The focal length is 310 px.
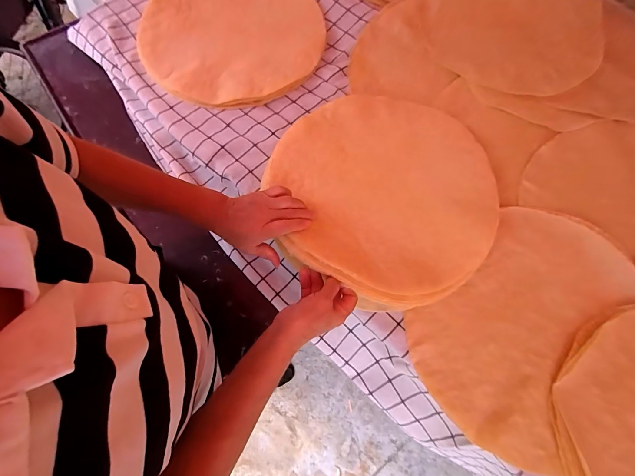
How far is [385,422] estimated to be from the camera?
42.57 inches

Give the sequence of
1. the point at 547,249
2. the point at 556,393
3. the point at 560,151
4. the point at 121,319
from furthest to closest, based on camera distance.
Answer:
1. the point at 560,151
2. the point at 547,249
3. the point at 556,393
4. the point at 121,319

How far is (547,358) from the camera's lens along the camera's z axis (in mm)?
432

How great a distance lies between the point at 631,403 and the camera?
416 mm

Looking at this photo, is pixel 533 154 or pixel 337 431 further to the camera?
pixel 337 431

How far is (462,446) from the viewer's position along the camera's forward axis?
0.434 meters

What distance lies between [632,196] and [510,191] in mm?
192

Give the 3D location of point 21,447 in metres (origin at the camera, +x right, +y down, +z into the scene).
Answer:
(-0.119, 0.084, 0.124)

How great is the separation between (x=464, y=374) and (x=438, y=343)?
2.00 inches

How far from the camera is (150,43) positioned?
594 mm

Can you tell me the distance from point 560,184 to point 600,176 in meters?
0.068

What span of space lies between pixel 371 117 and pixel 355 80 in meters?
0.115

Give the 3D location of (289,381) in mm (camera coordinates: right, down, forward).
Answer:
(-100, 520, 1119)

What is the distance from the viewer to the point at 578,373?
1.398 ft

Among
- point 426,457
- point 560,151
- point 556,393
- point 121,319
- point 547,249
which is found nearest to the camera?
point 121,319

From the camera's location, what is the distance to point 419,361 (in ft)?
1.398

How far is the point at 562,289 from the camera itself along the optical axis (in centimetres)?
46.0

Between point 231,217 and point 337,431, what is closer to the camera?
point 231,217

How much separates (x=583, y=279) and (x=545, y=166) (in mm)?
194

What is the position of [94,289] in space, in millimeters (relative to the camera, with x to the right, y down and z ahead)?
(-138, 32, 190)

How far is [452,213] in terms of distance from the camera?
18.82 inches

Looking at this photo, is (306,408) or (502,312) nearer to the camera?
(502,312)

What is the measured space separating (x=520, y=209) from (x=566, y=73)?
287 mm
